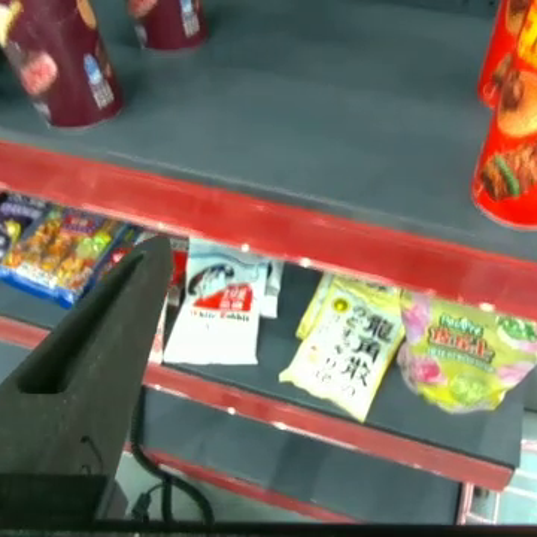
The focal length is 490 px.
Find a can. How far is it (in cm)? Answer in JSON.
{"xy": [42, 29], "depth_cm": 31.8}
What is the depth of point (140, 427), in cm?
104.4
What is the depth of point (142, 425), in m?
1.045
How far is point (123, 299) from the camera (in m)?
0.099
